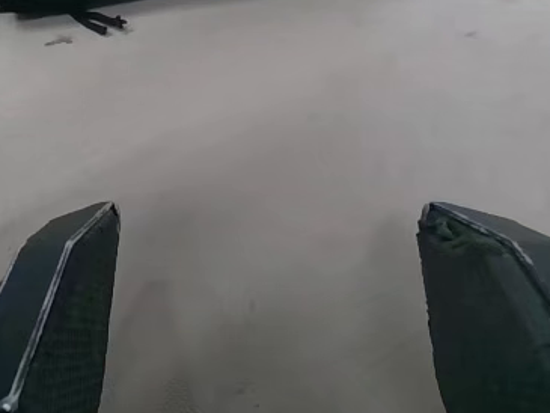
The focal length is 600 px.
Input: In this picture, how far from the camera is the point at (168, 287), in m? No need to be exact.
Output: ~0.11 meters
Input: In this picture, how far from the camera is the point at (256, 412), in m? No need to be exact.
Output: ~0.10 meters
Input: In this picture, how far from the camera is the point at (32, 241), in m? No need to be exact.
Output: ~0.08 meters
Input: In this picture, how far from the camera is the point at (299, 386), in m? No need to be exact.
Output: ~0.10 meters
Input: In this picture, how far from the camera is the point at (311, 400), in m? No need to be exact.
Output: ~0.10 meters
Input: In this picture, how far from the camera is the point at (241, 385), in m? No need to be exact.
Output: ~0.10 meters
